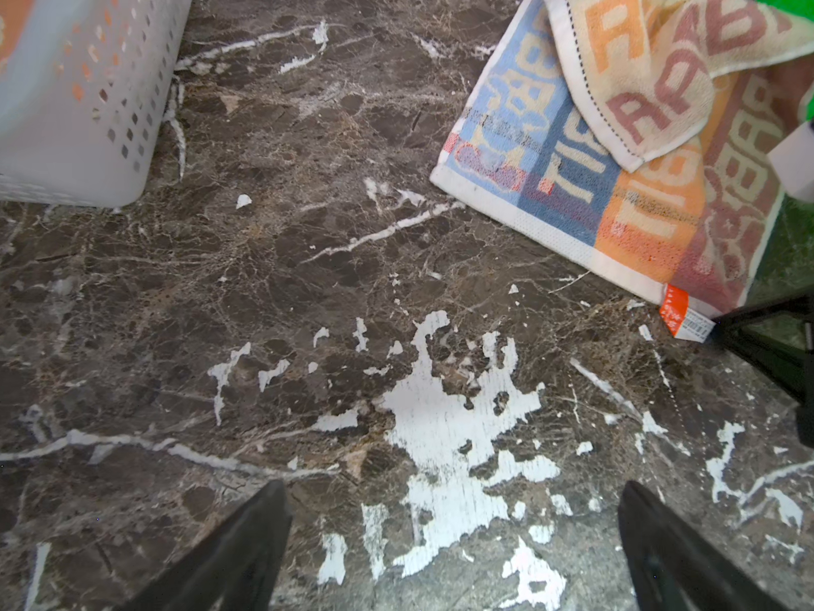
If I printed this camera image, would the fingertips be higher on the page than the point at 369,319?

no

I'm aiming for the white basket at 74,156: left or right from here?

left

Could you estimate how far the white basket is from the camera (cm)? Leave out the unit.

16

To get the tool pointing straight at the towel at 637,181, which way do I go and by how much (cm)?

right 15 and up 5

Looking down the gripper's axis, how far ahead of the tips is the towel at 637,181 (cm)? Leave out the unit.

21

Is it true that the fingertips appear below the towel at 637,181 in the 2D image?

yes

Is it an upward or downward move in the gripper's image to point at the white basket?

up

